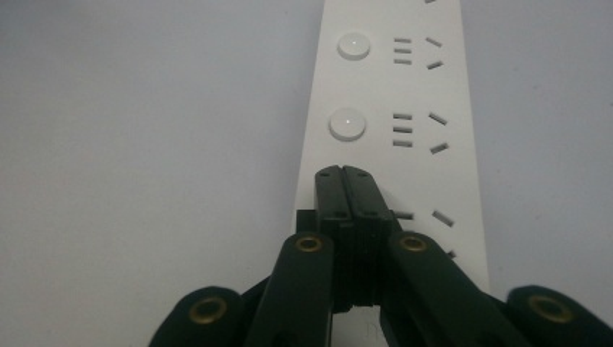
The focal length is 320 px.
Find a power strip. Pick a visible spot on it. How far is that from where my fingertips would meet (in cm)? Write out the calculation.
Where the fingertips would meet: at (331, 191), depth ≈ 11.2 cm
Power strip: at (383, 94), depth ≈ 14.2 cm
Ahead = object depth − fingertip depth = 14.2 − 11.2 = 3.0 cm
Right of the fingertips ≈ 2.6 cm
Down from the fingertips ≈ -4.2 cm
Distance = √(ahead² + right² + down²) = √(3.0² + 2.6² + (-4.2)²) = 5.8 cm
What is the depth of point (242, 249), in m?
0.142
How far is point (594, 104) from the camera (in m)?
0.172
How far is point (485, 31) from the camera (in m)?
0.197
